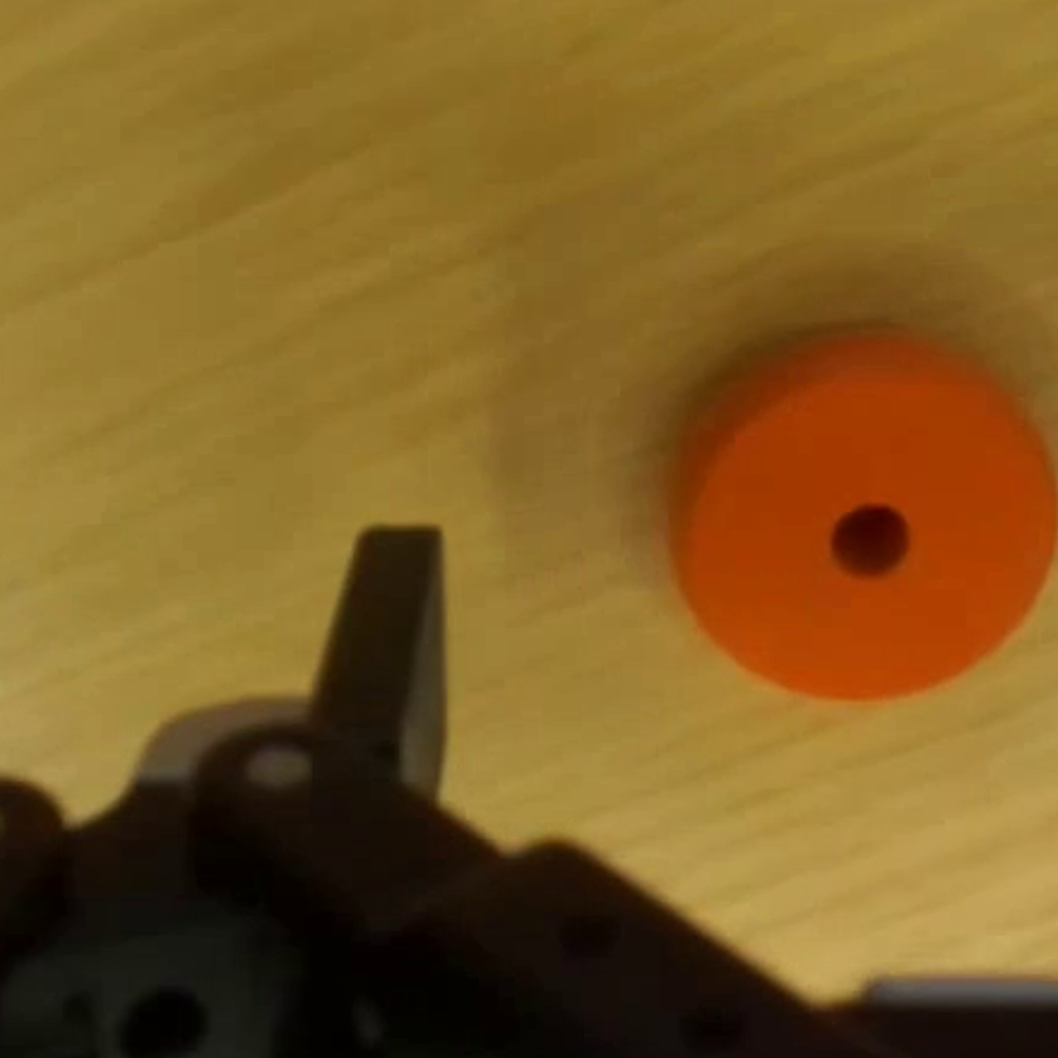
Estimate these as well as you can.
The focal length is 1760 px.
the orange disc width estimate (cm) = 3.6
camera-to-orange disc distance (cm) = 16.8
